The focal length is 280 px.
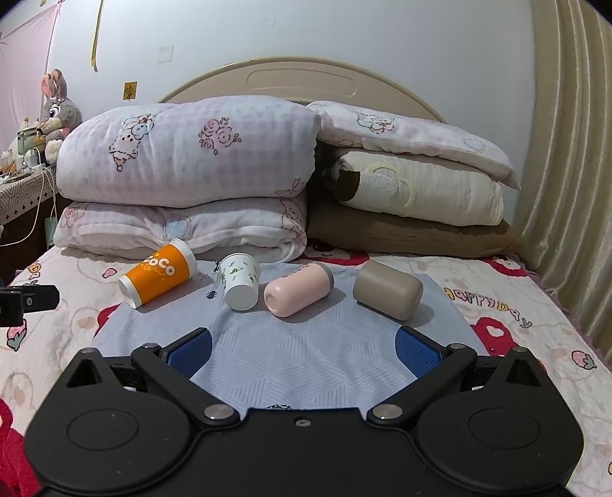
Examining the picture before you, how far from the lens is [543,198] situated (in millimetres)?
844

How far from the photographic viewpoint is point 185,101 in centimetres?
85.7

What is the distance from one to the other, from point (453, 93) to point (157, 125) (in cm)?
105.5

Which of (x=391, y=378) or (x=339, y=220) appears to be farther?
(x=339, y=220)

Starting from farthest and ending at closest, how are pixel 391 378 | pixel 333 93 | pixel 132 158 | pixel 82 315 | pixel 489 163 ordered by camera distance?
pixel 333 93
pixel 489 163
pixel 132 158
pixel 82 315
pixel 391 378

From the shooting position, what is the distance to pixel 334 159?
0.66m

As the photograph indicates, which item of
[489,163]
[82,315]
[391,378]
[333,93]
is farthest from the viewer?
[333,93]

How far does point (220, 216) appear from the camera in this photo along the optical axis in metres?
0.54

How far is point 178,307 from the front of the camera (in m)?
0.43

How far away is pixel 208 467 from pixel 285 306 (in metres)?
0.37

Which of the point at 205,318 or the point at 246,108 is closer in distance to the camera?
the point at 205,318

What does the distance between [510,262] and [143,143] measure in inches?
38.78

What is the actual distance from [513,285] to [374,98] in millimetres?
768

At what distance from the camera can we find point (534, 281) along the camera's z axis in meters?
0.60

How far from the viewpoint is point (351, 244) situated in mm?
682

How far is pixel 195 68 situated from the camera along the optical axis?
2.824 ft

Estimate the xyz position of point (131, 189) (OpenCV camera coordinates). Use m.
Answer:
(-0.352, -0.154, 0.484)

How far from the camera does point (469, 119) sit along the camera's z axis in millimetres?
910

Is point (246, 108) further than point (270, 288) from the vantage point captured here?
Yes

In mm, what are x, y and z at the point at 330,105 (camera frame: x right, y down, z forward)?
(69, -422, 665)

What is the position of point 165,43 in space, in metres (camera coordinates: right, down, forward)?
(-0.573, -0.911, 0.792)

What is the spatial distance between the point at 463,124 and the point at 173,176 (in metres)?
1.08

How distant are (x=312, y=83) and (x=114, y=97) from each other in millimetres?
893
